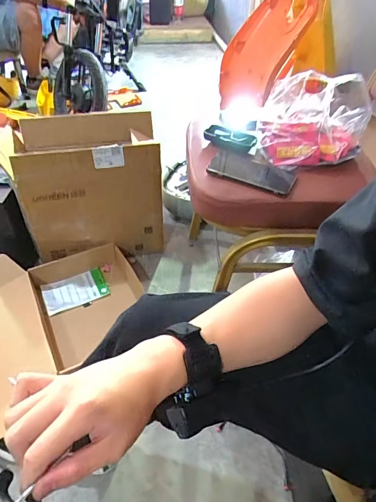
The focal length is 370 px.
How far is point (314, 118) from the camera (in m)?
0.678
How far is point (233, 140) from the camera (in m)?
0.777
